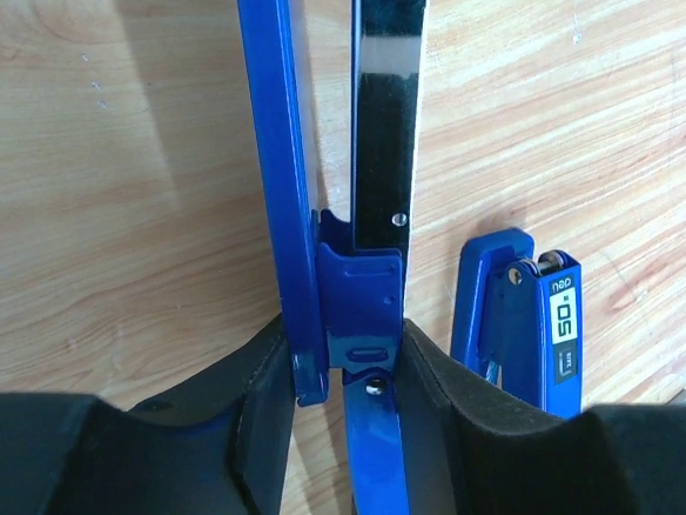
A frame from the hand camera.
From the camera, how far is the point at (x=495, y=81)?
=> 15.6 centimeters
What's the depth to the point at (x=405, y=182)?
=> 10.7 centimeters
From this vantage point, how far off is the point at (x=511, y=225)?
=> 18.6 centimeters
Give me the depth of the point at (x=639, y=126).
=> 20.3 centimeters
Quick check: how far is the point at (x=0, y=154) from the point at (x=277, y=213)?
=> 6.1 centimeters
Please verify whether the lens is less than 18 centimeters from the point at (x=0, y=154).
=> yes
